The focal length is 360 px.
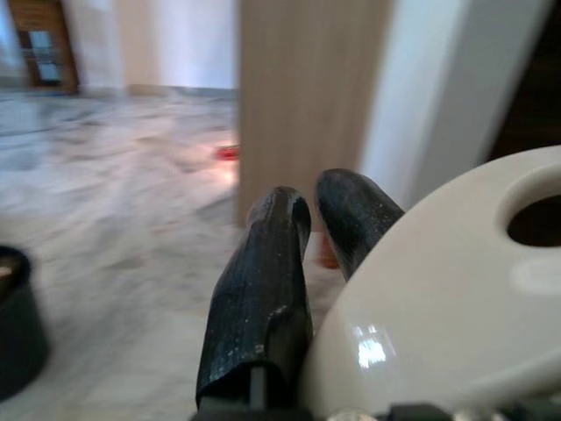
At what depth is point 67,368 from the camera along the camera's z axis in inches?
34.21

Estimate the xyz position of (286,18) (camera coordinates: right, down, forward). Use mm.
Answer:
(16, -519, 985)

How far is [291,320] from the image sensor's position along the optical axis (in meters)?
0.10

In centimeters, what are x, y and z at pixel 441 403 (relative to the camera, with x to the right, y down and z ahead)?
(3.2, 4.0, 7.0)

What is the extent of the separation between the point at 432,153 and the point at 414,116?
0.378 ft

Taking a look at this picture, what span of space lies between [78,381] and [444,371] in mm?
1010

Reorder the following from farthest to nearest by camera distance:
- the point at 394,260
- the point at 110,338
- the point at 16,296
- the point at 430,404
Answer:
1. the point at 110,338
2. the point at 16,296
3. the point at 394,260
4. the point at 430,404

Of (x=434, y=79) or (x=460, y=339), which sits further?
(x=434, y=79)

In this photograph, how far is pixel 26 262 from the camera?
2.717ft

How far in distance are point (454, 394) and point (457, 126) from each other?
0.81 m

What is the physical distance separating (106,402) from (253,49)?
0.99 m

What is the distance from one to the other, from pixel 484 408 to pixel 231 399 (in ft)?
0.18

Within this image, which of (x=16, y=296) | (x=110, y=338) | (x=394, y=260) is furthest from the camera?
(x=110, y=338)

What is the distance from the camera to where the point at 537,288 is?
66mm

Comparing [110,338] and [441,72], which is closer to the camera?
[441,72]

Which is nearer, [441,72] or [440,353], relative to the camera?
[440,353]

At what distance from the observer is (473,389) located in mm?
66

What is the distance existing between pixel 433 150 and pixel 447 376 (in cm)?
79.6

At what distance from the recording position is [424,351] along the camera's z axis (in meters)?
0.07

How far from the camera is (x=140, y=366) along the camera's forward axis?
0.88 metres

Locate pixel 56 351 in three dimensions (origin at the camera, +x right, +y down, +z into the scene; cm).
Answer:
(-57.5, 37.6, 90.6)

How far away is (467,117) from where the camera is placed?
76.6cm

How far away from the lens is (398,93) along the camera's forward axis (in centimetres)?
93.2
